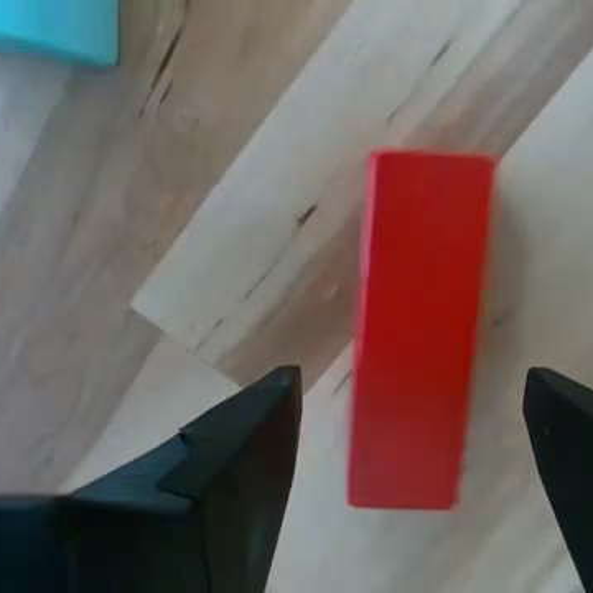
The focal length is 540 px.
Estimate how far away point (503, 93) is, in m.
0.113
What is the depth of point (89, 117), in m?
0.111
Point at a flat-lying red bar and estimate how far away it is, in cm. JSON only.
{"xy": [420, 322], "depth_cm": 10.5}
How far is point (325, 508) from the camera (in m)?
0.132
